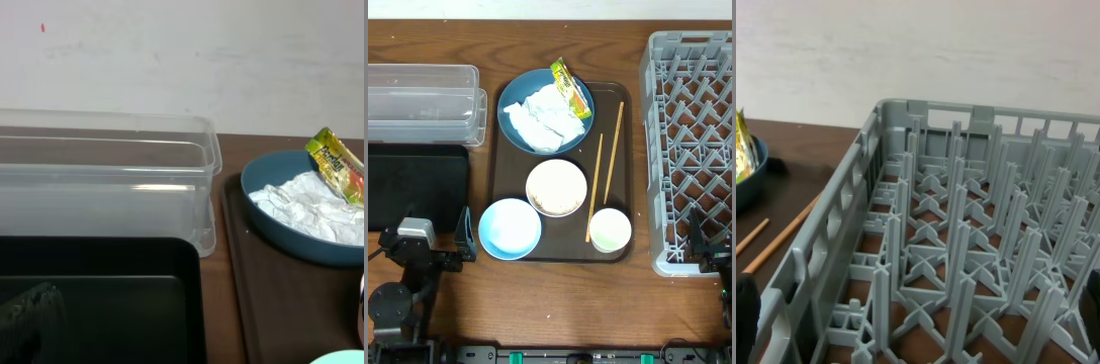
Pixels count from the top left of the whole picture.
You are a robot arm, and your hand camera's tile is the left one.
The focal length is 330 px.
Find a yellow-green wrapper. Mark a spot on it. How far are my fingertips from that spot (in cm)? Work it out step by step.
Where the fingertips would meet: pixel (207, 298), depth ≈ 9.5 cm
Yellow-green wrapper: pixel (345, 174), depth ≈ 43.7 cm
Ahead = object depth − fingertip depth = 43.7 − 9.5 = 34.2 cm
Right of the fingertips ≈ 18.0 cm
Down from the fingertips ≈ -4.4 cm
Straight-line distance = √(ahead² + right² + down²) = √(34.2² + 18.0² + (-4.4)²) = 38.9 cm
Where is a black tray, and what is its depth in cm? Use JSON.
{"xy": [87, 257], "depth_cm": 30.1}
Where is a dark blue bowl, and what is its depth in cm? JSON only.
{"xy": [310, 248], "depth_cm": 32.5}
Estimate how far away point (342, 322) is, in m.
0.286
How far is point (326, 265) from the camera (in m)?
0.344
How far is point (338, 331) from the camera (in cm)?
27.9
